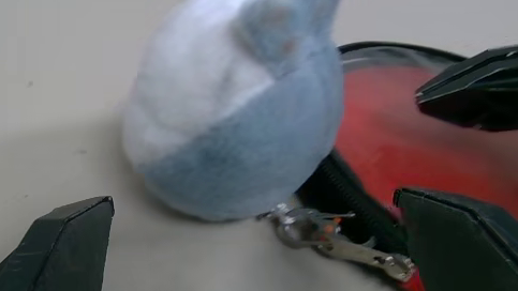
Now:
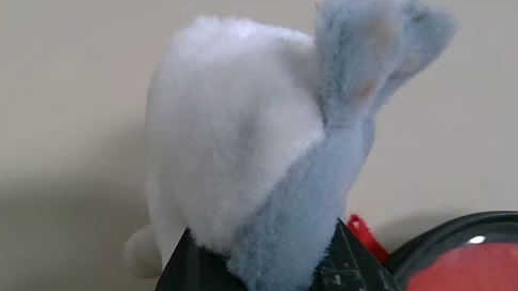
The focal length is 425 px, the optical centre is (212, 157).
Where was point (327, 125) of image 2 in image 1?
moved
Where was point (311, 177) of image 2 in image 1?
moved
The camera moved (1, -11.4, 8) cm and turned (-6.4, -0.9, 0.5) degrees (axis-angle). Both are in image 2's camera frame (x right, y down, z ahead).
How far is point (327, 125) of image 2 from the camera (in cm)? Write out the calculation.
Match in image 1: it moved, so can't triangulate
Estimated depth ≈ 6.2 cm
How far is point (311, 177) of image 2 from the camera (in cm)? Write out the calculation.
Match in image 1: it moved, so can't triangulate
Estimated depth ≈ 6.2 cm
